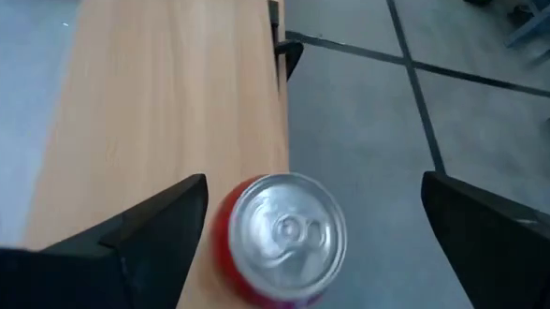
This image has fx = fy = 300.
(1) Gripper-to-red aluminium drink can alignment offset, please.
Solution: Move 1.3 centimeters to the left and 5.5 centimeters down.
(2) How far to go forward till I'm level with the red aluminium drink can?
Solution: Estimated 4.4 centimeters.
